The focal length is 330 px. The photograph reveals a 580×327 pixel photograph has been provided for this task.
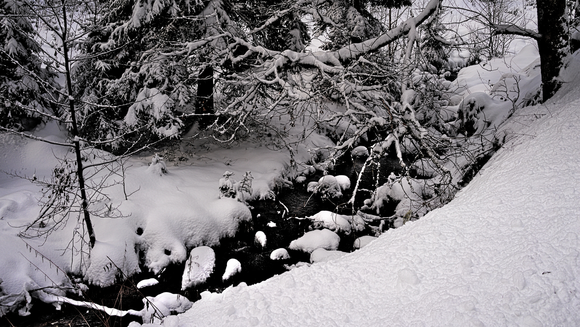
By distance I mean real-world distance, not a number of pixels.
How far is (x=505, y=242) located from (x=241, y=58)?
238 inches

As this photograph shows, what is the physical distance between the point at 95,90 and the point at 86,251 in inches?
191

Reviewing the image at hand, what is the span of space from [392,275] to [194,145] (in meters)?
8.46

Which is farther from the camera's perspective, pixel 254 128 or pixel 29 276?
pixel 254 128

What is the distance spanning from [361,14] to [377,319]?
11079mm

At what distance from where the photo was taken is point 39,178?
7.18m

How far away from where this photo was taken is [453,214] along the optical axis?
3539 millimetres

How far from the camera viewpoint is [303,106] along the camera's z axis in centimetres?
653

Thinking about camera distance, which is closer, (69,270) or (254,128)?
(69,270)

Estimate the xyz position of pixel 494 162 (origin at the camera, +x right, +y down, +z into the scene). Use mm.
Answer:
(2883, -15, 4648)

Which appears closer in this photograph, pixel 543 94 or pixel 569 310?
pixel 569 310

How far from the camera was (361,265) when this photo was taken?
3246 millimetres

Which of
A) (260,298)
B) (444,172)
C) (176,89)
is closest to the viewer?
(260,298)

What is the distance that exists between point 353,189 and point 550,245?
6842mm

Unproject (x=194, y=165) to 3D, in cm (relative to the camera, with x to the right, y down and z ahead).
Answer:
(-261, 5, 905)

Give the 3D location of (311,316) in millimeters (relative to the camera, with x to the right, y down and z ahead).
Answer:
(176, 1284, 2762)

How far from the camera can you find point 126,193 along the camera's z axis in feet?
22.5

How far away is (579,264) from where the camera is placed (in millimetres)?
2420

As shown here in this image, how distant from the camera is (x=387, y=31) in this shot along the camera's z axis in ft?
21.8

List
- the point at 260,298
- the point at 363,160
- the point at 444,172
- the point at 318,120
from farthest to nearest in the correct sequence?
the point at 363,160, the point at 318,120, the point at 444,172, the point at 260,298

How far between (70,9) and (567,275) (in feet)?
22.0

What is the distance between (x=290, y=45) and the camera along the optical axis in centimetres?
1013

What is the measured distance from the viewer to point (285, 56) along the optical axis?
7105mm
